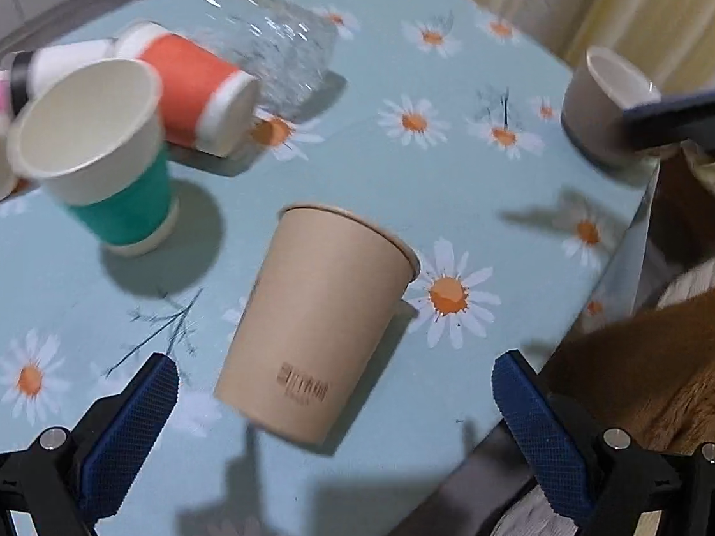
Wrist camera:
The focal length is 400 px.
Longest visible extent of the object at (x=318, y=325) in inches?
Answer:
3.5 inches
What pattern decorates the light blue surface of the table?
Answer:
It has a pattern of white daisies with orange centres.
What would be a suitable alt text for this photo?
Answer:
A gripper reaches toward a brown paper cup on a flowery table, with other cups nearby.
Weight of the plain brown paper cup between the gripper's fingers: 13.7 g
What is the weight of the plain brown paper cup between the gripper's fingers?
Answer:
13.7 g
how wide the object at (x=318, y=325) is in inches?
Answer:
2.2 inches
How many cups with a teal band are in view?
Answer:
One
